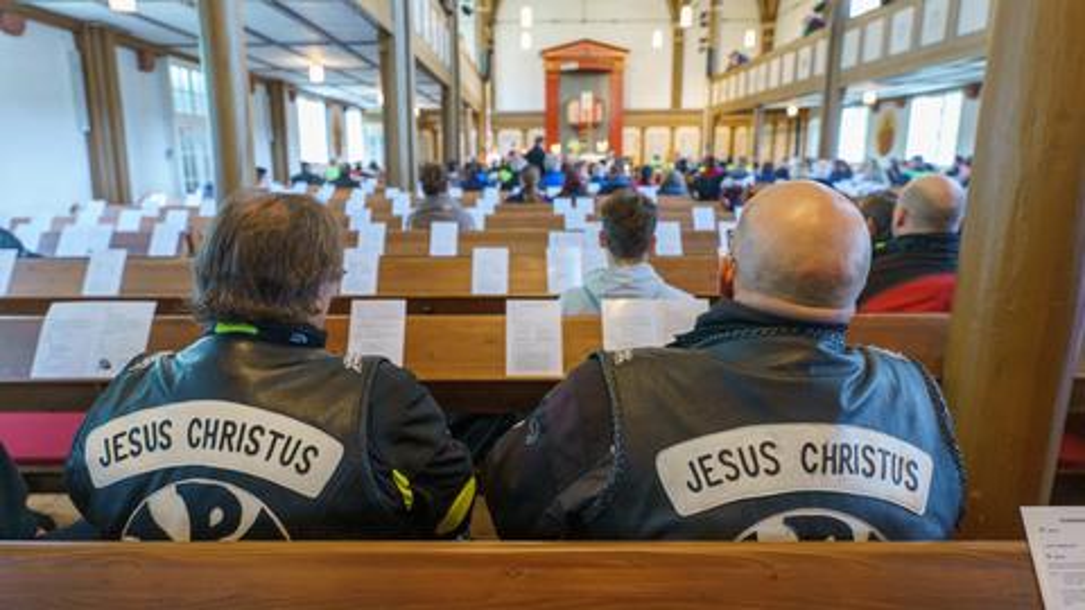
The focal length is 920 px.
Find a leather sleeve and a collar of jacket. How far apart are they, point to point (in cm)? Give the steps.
Leather sleeve: at (552, 462), depth ≈ 119.0 cm
Collar of jacket: at (753, 326), depth ≈ 119.0 cm
Gap across the image ≈ 31.5 cm
Depth gap = 119.0 − 119.0 = 0.0 cm
Straight-line distance = √(gap across the image² + depth gap²) = √(31.5² + 0.0²) = 31.5 cm
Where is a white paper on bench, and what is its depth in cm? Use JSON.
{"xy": [91, 340], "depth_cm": 194.8}
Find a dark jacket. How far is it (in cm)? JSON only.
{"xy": [733, 443], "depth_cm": 112.1}
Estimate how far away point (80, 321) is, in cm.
195.5
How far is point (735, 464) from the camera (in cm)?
111.7
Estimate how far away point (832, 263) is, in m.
1.16
